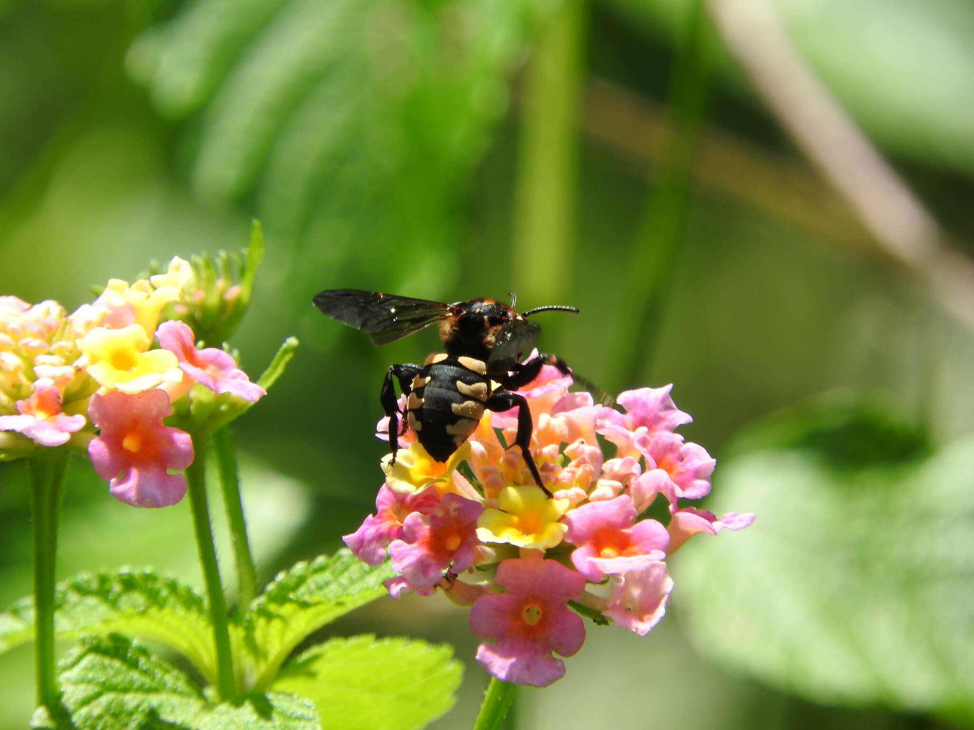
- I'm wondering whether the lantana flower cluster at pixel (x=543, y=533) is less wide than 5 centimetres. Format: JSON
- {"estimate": true}
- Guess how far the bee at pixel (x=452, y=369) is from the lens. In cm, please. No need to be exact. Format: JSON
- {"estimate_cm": 14}
